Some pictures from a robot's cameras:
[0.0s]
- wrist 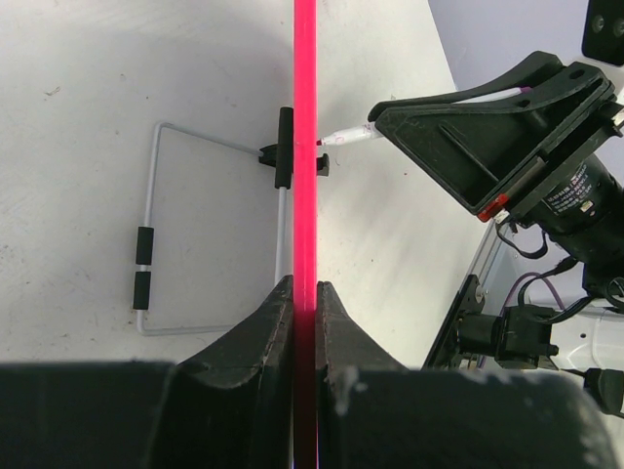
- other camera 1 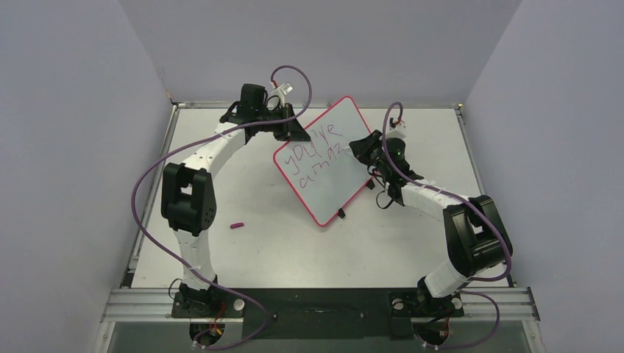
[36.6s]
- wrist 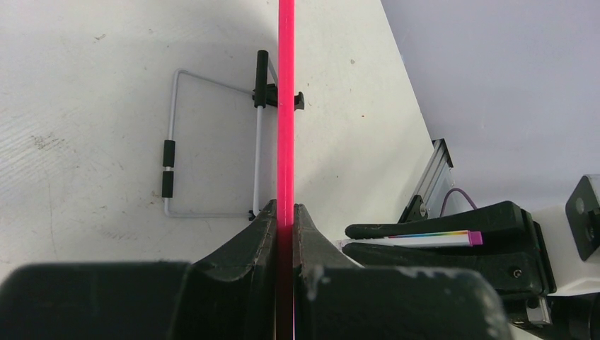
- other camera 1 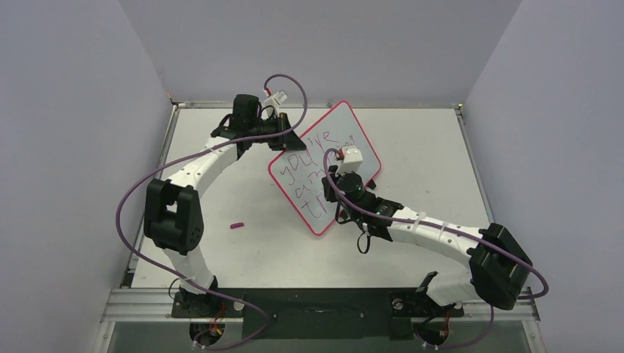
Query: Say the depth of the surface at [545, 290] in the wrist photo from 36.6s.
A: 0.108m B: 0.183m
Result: B
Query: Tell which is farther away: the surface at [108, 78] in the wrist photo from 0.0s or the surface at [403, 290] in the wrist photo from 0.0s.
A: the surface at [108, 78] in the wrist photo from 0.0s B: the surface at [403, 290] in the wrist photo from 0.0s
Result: B
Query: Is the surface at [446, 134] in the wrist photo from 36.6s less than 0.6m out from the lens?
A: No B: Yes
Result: A
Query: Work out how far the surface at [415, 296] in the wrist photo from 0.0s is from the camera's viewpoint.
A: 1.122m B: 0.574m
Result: B
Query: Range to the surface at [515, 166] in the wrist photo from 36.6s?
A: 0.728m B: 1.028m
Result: A
